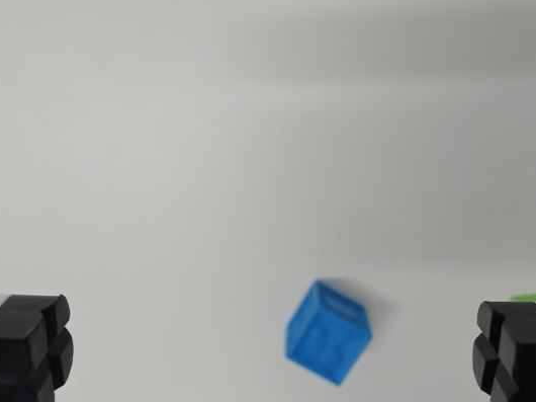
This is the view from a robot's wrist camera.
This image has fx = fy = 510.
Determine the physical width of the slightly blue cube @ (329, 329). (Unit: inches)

Somewhere near 2.6 in.

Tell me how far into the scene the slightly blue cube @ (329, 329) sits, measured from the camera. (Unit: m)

The depth is 0.426 m.

